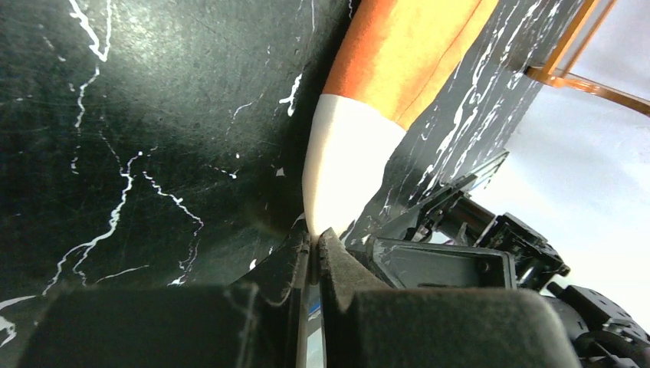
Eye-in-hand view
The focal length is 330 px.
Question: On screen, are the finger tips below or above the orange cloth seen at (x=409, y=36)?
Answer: Below.

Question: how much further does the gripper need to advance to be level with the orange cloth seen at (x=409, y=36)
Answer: 4.2 cm.

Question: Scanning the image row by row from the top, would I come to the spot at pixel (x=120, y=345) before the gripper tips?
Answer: No.

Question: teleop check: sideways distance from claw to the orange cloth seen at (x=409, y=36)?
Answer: 3.7 cm right.

